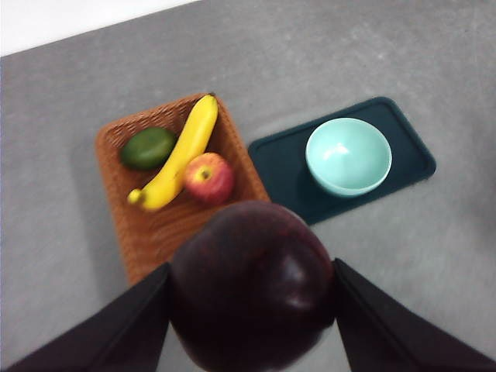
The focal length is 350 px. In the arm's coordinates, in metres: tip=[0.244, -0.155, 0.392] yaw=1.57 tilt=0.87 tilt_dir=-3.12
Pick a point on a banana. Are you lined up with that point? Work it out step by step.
Banana: pixel (164, 187)
Spot straight below the gripper: (256, 271)
Gap right in the image: about -0.130 m
Gap up in the image: about 0.202 m
Image right, in the arm's axes = (cos(yaw), sin(yaw)) = (cos(1.57), sin(1.57)) = (0.001, 1.000)
Image up, in the arm's axes = (-sin(yaw), cos(yaw)) = (-1.000, 0.001)
Move = gap right * image right + gap up * image up = -0.130 * (0.001, 1.000) + 0.202 * (-1.000, 0.001) = (-0.202, -0.130) m
Target = tip + move = (0.244, -0.155) + (-0.202, -0.130) = (0.042, -0.285) m
Distance to move = sqrt((-0.202)^2 + (-0.130)^2) = 0.240 m
Lined up (within 0.02 m)? 0.240 >= 0.02, so no
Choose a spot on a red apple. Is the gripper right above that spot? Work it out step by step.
Red apple: pixel (209, 174)
Spot straight below the gripper: (256, 271)
Gap right in the image: about -0.067 m
Gap up in the image: about 0.213 m
Image right, in the arm's axes = (cos(yaw), sin(yaw)) = (cos(1.57), sin(1.57)) = (0.001, 1.000)
Image up, in the arm's axes = (-sin(yaw), cos(yaw)) = (-1.000, 0.001)
Move = gap right * image right + gap up * image up = -0.067 * (0.001, 1.000) + 0.213 * (-1.000, 0.001) = (-0.213, -0.067) m
Target = tip + move = (0.244, -0.155) + (-0.213, -0.067) = (0.031, -0.222) m
Distance to move = sqrt((-0.213)^2 + (-0.067)^2) = 0.223 m
Lined up (within 0.02 m)? 0.223 >= 0.02, so no
